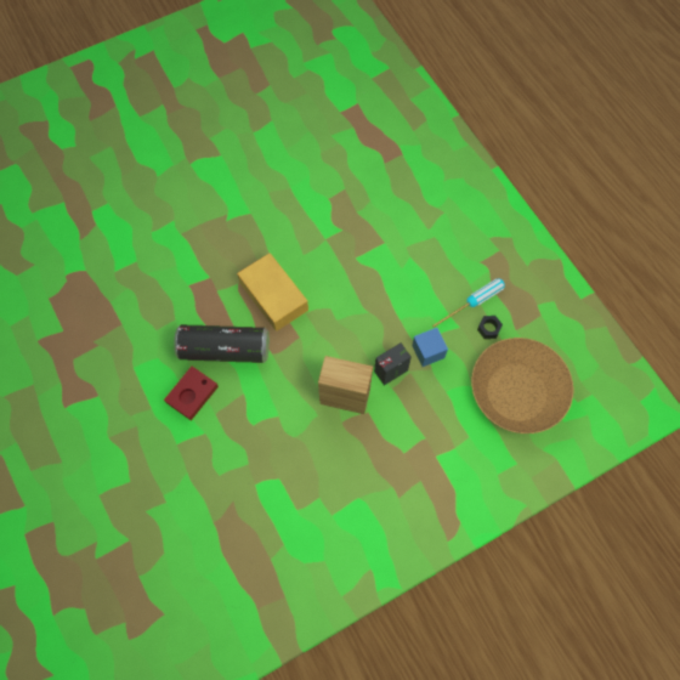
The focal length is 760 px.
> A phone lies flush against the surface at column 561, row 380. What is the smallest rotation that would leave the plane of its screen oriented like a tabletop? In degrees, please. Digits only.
53
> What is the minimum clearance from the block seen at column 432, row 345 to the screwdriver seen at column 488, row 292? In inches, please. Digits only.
0.5
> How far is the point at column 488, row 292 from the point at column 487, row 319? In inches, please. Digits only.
1.8
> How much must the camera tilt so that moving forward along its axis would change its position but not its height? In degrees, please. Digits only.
68
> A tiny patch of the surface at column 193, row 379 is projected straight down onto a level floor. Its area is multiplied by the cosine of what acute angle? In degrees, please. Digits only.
0
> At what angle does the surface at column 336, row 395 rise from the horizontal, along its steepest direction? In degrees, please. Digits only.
90
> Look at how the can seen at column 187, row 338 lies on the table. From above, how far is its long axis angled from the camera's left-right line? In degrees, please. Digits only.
2
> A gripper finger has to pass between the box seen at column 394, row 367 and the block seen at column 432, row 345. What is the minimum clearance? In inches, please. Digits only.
0.9
